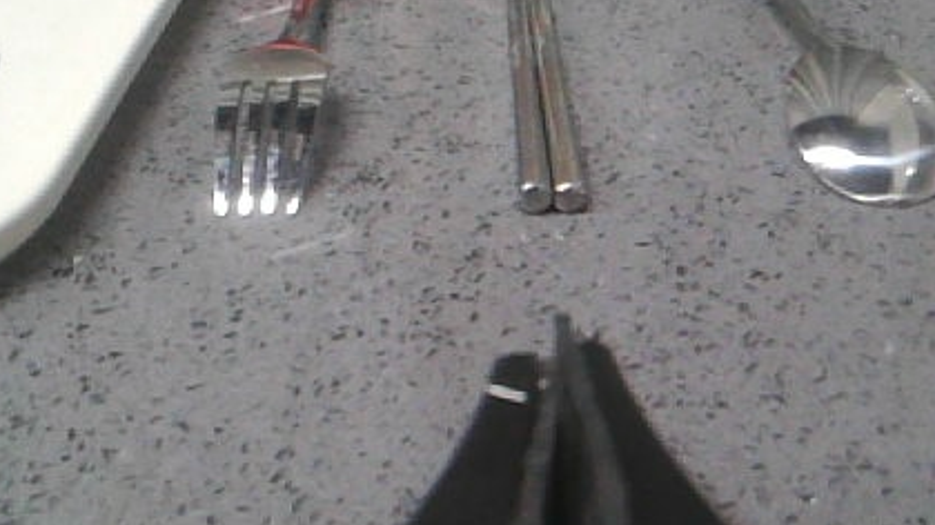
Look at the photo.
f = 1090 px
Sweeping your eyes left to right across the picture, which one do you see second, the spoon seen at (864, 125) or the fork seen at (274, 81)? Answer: the spoon
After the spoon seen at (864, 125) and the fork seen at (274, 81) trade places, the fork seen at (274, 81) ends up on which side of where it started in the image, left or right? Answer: right
